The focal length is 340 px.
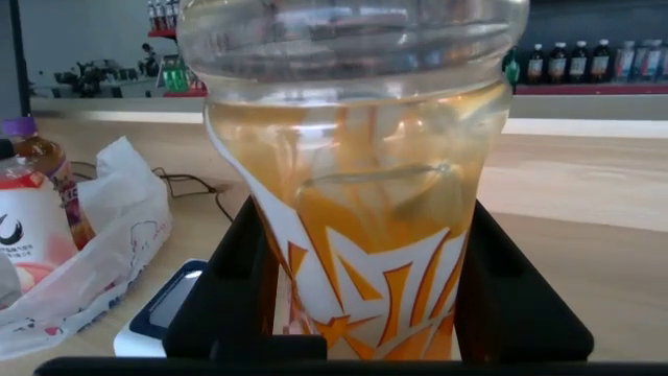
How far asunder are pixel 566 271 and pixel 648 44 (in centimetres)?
157.7

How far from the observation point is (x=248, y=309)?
71mm

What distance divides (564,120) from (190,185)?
663mm

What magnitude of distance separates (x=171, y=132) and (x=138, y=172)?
0.249m

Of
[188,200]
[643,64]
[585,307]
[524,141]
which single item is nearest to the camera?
[585,307]

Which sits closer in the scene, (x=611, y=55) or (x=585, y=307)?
(x=585, y=307)

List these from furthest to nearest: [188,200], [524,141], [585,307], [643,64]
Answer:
1. [643,64]
2. [188,200]
3. [524,141]
4. [585,307]

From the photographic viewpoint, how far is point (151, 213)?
19.59 inches

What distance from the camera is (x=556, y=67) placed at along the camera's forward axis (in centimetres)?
154.2

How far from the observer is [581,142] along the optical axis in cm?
42.4

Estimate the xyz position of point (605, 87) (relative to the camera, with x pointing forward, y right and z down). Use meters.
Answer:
(1.454, 1.171, -0.436)

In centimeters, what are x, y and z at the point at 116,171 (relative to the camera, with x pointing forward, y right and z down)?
(52.7, -33.6, -2.6)

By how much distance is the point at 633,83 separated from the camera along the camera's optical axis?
142.7cm

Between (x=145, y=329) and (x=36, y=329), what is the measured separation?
15.4cm

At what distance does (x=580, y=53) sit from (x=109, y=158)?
6.203 feet

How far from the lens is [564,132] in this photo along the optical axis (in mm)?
372

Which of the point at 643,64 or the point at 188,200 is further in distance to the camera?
the point at 643,64

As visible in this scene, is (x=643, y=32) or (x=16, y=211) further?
(x=643, y=32)

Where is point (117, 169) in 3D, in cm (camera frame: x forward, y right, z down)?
(52.7, -33.4, -2.9)

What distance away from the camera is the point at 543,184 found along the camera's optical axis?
0.468 metres

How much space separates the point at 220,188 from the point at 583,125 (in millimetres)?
607

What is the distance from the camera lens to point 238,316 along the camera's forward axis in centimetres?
6.9

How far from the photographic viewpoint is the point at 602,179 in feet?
1.431
